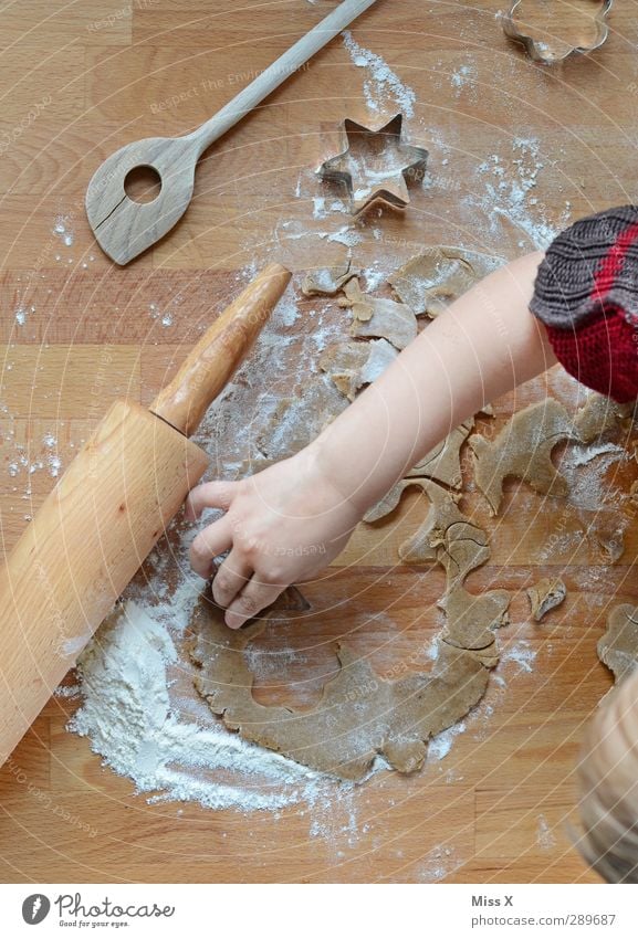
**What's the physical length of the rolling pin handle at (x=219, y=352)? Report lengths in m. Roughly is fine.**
It's about 0.10 meters long.

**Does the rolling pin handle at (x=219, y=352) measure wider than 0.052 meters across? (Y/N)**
N

